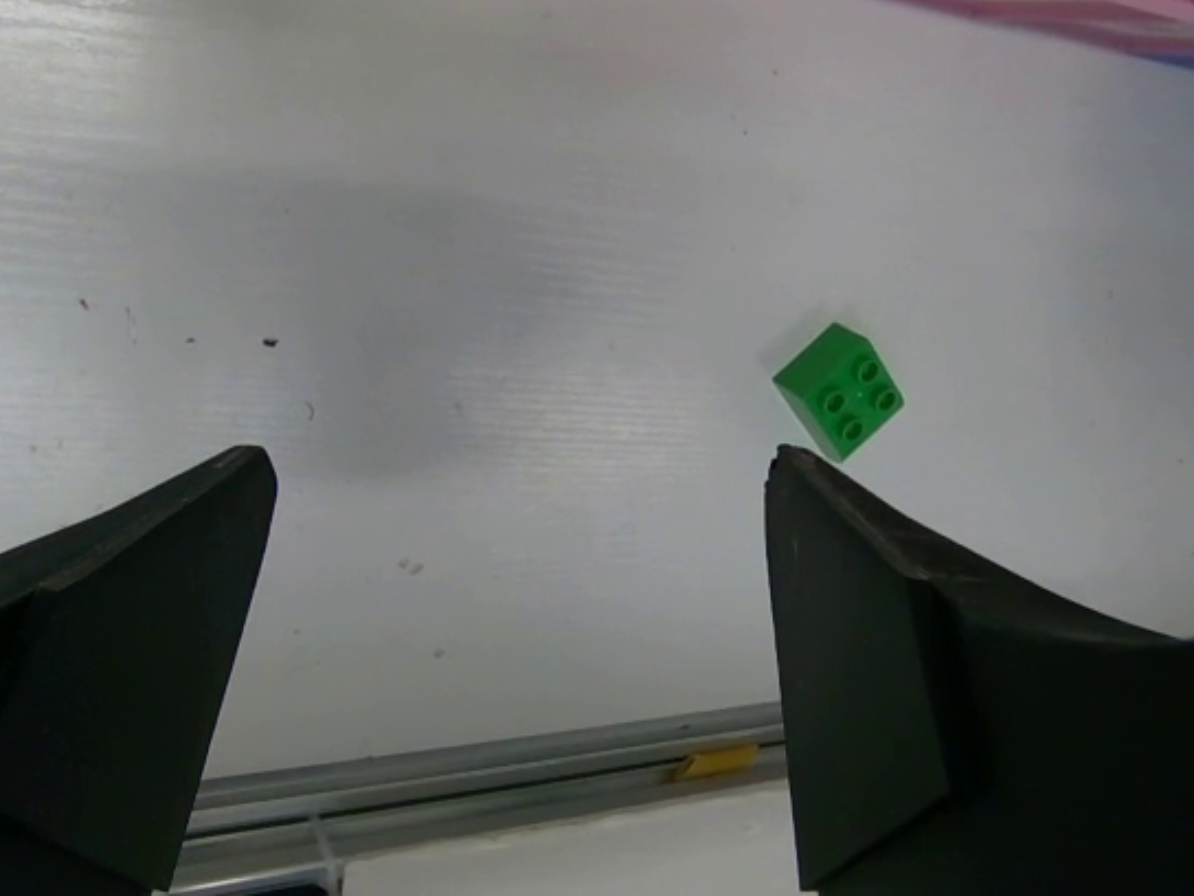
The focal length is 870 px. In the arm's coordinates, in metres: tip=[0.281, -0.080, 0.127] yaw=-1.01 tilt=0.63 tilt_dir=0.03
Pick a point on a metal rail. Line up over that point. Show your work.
Metal rail: at (483, 776)
Going straight down, the gripper lands at: (368, 301)
Offset right in the picture ≈ 0.037 m
Offset up in the picture ≈ -0.203 m
Picture right, in the arm's axes = (cos(yaw), sin(yaw)) = (cos(-1.01), sin(-1.01)) = (0.532, -0.847)
Picture up, in the arm's axes = (-sin(yaw), cos(yaw)) = (0.847, 0.532)
Move = offset right × picture right + offset up × picture up = 0.037 × (0.532, -0.847) + (-0.203) × (0.847, 0.532) = (-0.152, -0.139) m
Target = tip + move = (0.281, -0.080) + (-0.152, -0.139) = (0.129, -0.219) m
Length of the move = √((-0.152)² + (-0.139)²) = 0.206 m
Lined up already (within 0.02 m)? 0.206 ≥ 0.02, so no
